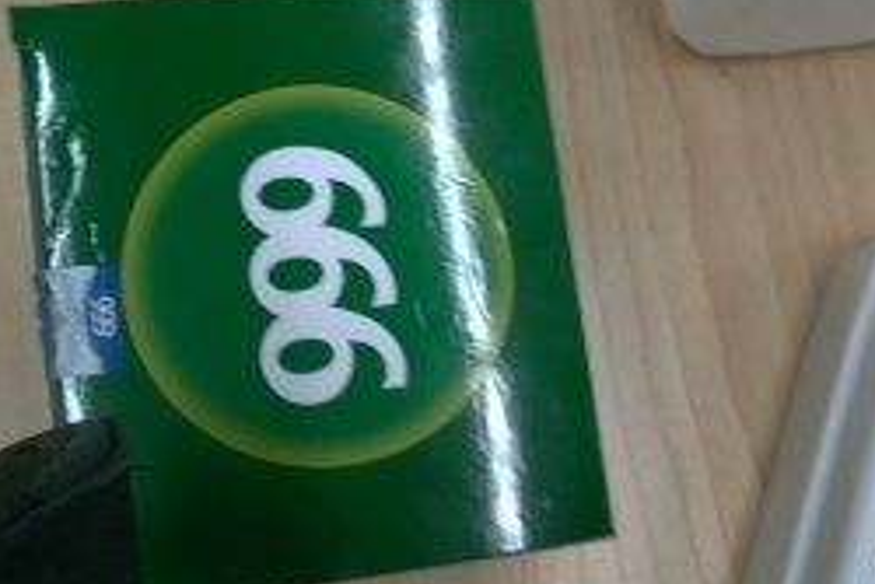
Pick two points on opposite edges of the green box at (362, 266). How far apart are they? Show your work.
True span ≈ 7.4 cm
Endpoints: (43, 315), (566, 236)
Span in pixels = √((566 - 43)² + (315 - 236)²) = 529 px
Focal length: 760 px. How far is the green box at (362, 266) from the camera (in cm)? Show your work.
Depth = focal length × true span / span in pixels = 760 × 7.4 / 529 = 10.6 cm
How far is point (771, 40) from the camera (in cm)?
19.0
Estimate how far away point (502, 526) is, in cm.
10.6
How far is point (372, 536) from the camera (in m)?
0.104
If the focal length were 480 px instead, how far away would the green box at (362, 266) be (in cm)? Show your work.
Depth = focal length × true span / span in pixels = 480 × 7.4 / 529 = 6.7 cm
